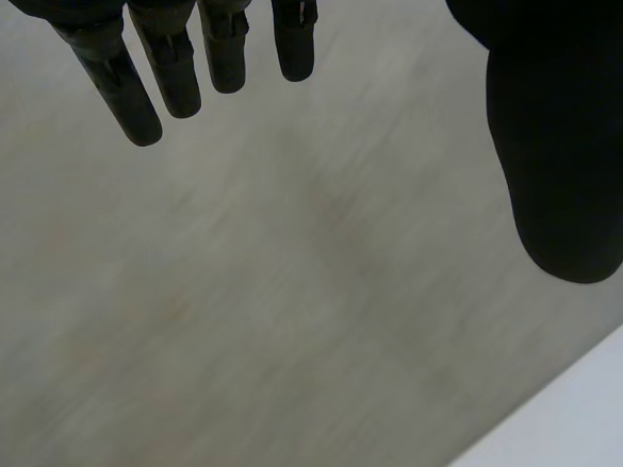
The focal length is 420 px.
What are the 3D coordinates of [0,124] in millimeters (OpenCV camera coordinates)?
(-441, -154, 586)

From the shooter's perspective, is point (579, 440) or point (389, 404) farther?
point (389, 404)

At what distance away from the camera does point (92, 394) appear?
1.802 ft

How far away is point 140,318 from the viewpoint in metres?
0.577

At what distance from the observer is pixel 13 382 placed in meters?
0.535

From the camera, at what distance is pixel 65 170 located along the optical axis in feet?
1.942

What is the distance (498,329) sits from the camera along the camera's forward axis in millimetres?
675

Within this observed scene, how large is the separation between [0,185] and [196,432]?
43.6cm

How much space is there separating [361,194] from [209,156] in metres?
0.244

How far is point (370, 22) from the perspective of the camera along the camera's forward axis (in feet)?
2.392

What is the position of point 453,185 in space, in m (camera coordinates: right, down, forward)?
(0.238, -0.080, 0.704)

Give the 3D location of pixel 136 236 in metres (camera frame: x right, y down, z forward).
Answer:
(-0.250, 0.005, 0.594)

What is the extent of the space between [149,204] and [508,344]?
601mm

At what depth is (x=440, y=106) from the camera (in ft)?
2.381

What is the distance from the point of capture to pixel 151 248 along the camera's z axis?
0.596 m

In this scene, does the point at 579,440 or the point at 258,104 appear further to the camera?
the point at 258,104

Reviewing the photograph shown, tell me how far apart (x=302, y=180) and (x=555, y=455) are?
49.9 cm

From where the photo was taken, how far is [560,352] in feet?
2.258

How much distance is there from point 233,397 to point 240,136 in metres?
0.387

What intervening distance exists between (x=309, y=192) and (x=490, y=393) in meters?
0.426

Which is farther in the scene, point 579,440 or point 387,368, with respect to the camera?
point 387,368
